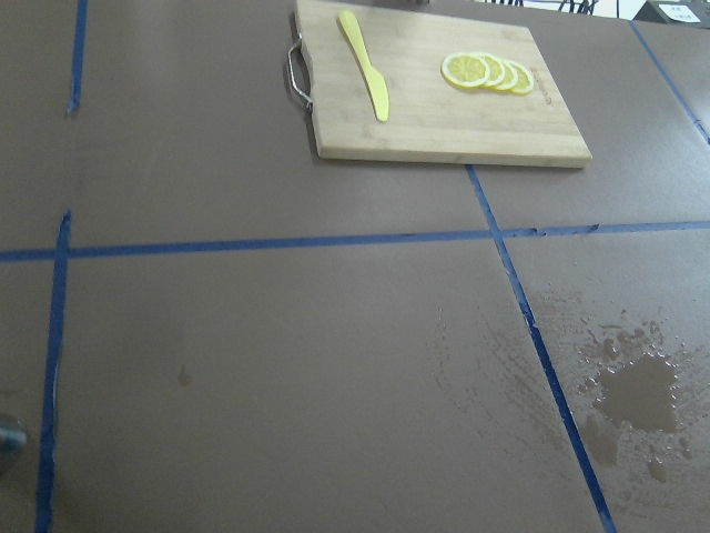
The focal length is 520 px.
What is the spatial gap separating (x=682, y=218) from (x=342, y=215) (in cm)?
42.3

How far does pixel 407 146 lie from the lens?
21.46 inches

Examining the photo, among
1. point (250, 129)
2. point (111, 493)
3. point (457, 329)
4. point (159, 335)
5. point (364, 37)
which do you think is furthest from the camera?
point (364, 37)

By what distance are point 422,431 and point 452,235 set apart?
201 mm

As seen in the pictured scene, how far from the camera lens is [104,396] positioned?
0.37m

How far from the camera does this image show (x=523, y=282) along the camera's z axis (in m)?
0.51

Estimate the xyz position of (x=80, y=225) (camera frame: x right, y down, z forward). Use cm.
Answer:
(-23.1, -3.6, 43.2)

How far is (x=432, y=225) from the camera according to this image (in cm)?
52.1

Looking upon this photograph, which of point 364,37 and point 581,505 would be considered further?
point 364,37

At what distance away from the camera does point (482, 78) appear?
61.9cm

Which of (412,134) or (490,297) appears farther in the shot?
(412,134)

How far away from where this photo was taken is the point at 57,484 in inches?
13.21

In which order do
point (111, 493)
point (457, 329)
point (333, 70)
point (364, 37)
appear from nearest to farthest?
point (111, 493)
point (457, 329)
point (333, 70)
point (364, 37)

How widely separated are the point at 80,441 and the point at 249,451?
0.11m

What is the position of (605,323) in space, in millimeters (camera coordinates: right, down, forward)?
(246, 54, 509)

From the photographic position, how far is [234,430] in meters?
0.38

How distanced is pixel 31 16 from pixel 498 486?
0.64 meters

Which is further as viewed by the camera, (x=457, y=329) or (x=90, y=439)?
(x=457, y=329)

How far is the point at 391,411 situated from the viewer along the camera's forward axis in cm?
41.3

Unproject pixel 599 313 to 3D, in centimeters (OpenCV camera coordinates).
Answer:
(24.3, 4.4, 51.4)

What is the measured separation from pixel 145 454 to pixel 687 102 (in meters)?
0.83

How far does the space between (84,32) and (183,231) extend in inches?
10.70

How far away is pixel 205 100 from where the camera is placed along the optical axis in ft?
1.75
